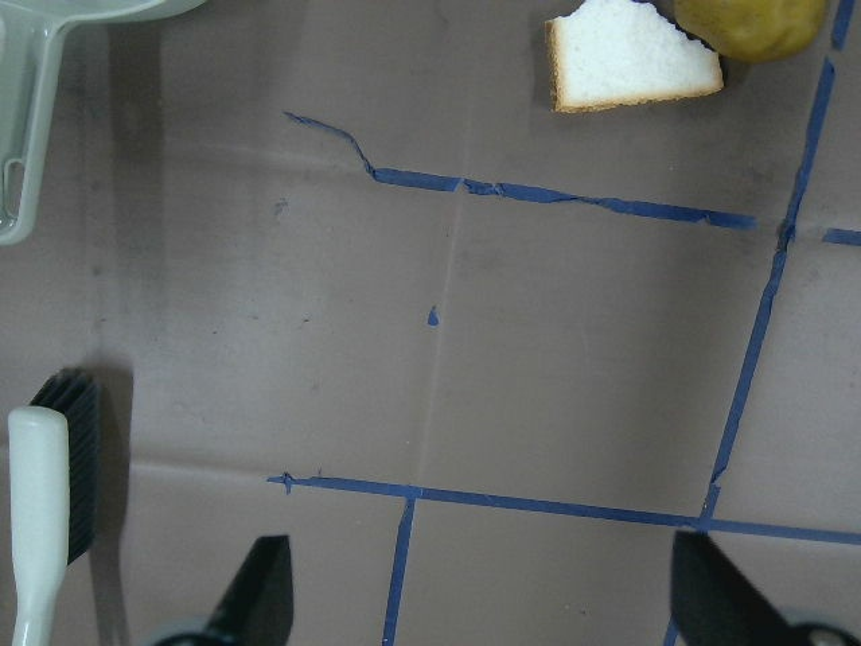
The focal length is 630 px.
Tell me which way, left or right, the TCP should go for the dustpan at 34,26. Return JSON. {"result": "left"}
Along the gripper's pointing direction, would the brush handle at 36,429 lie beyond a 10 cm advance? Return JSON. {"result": true}
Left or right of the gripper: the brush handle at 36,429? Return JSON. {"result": "left"}
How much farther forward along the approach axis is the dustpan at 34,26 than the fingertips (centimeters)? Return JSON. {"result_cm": 21.4}
